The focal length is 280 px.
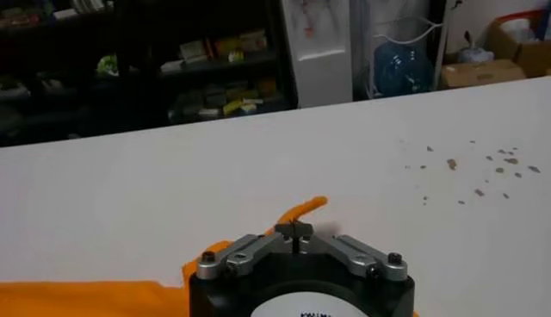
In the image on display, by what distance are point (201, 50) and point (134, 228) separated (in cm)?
156.8

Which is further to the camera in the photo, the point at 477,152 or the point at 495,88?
the point at 495,88

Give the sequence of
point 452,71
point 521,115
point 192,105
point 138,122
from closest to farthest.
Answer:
point 521,115, point 138,122, point 452,71, point 192,105

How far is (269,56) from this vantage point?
1.54 meters

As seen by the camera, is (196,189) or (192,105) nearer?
(196,189)

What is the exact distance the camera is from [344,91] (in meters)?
1.53

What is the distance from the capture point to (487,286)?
208mm

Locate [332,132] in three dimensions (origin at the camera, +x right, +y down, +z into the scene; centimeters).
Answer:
(7.3, -3.7, 38.3)

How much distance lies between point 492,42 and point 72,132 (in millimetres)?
2076

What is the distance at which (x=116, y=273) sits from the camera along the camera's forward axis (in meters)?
0.28

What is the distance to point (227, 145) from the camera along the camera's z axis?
410 mm

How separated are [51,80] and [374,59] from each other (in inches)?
79.02

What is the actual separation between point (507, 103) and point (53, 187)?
0.64m

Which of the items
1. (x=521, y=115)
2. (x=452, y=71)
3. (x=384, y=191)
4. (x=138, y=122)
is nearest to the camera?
(x=384, y=191)

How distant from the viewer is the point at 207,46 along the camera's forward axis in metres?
1.68

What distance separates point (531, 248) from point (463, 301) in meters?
0.07

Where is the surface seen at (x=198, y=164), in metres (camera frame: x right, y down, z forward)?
(-0.111, 0.007, 0.389)

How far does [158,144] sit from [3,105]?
2391 mm

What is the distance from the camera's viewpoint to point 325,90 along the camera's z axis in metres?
1.52

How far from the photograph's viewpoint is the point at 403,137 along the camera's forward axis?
346 millimetres

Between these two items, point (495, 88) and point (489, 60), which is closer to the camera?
point (495, 88)

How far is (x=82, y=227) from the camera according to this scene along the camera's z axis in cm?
34.3

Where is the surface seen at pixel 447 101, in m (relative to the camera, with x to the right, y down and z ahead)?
(0.230, -0.079, 0.381)
